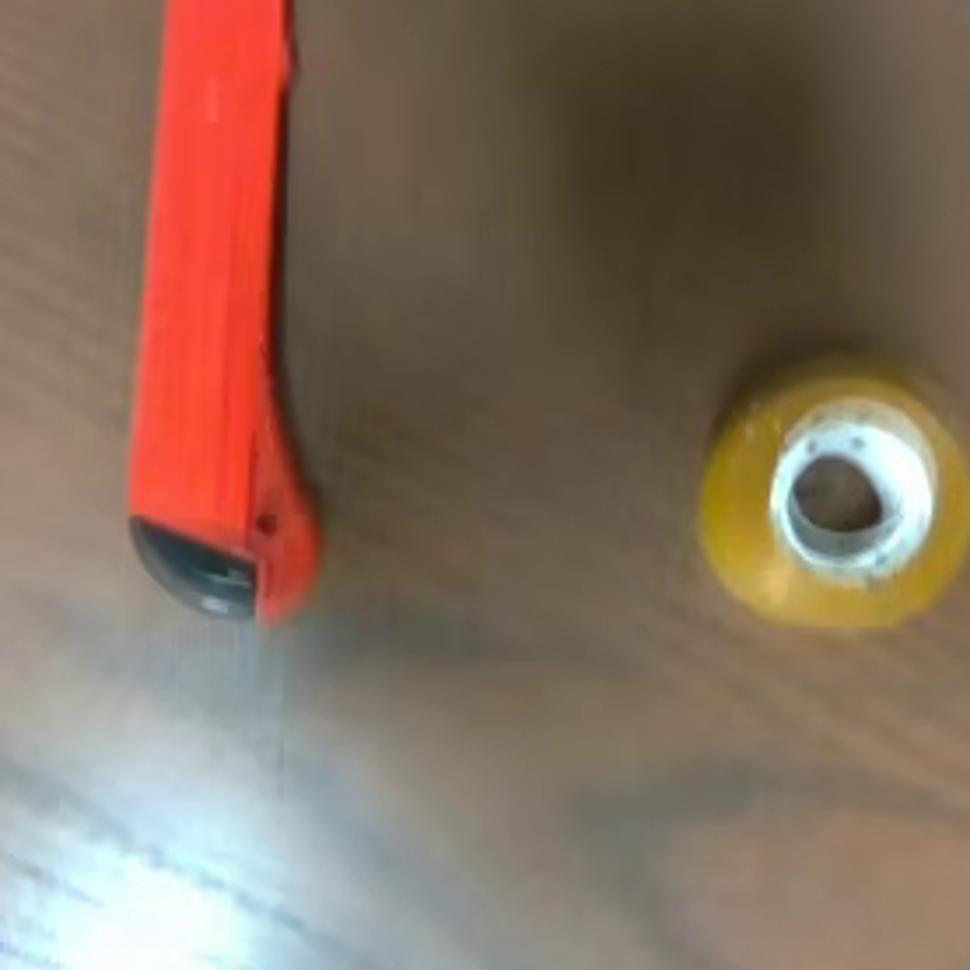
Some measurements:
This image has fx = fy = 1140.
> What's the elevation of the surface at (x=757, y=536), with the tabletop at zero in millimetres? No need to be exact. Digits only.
19
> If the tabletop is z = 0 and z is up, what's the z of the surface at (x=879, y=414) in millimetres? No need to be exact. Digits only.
21
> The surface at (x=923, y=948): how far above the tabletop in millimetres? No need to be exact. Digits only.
0
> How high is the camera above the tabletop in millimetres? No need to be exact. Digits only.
248
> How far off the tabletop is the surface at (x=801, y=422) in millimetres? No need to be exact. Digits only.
20
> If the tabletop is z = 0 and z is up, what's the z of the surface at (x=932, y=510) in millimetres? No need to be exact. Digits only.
20
